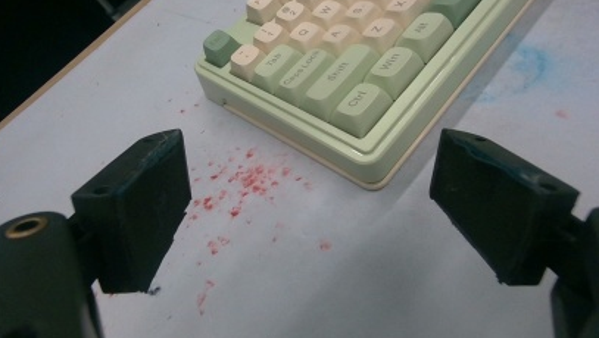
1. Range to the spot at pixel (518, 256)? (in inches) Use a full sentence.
The z-distance from the camera to the spot at pixel (518, 256) is 2.8 inches.
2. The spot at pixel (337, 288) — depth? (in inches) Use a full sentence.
The depth at the spot at pixel (337, 288) is 4.9 inches.
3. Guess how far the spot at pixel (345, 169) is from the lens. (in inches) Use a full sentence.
In this image, the depth of the spot at pixel (345, 169) is roughly 5.6 inches.
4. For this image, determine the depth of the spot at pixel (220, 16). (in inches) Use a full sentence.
The distance between the camera and the spot at pixel (220, 16) comes out to 11.5 inches.
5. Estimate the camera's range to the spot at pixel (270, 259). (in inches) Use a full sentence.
Along the camera's viewing axis, the spot at pixel (270, 259) is 5.6 inches out.
